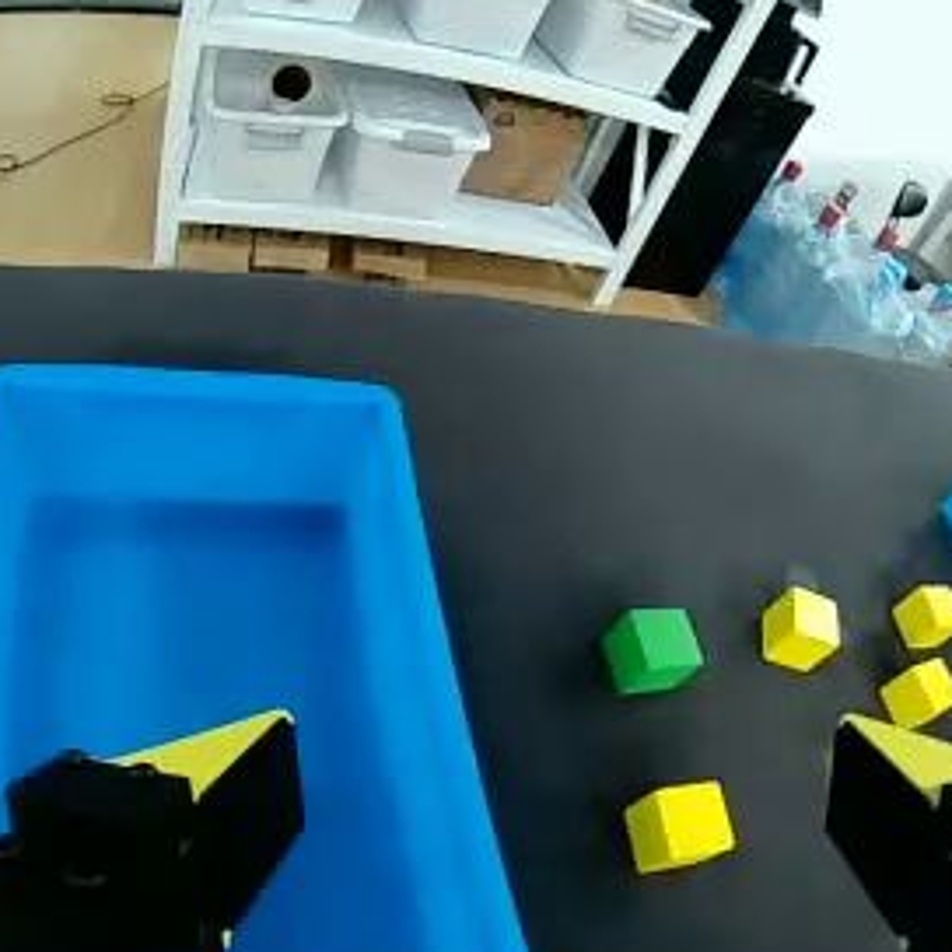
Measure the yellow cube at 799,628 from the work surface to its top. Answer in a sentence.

In this pose, the height of the yellow cube at 799,628 is 1.2 inches.

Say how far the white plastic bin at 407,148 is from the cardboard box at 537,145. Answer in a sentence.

The segment joining the white plastic bin at 407,148 and the cardboard box at 537,145 has a length of 13.9 inches.

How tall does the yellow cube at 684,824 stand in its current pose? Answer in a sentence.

The yellow cube at 684,824 rises 1.1 inches from the work surface.

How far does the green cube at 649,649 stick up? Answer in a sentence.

The green cube at 649,649 rises 1.1 inches from the work surface.

